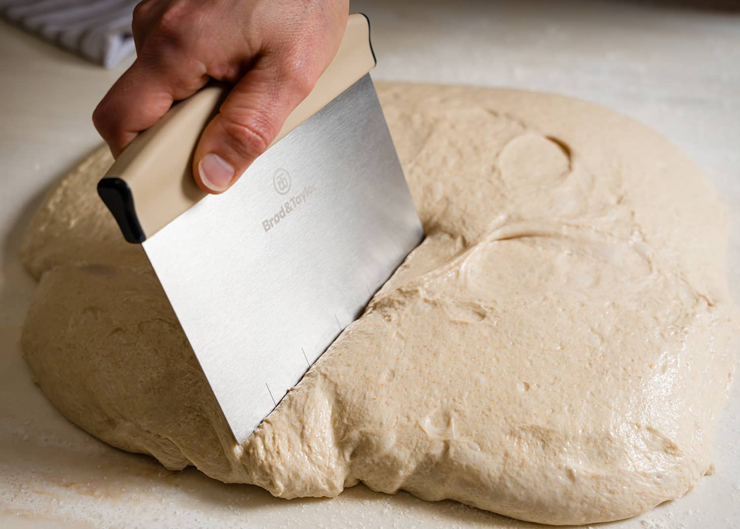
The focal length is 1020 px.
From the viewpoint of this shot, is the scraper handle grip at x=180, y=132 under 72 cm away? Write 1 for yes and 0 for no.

1

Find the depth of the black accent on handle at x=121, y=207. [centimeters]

39.4 cm

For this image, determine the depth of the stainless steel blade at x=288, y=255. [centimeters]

47.4 cm

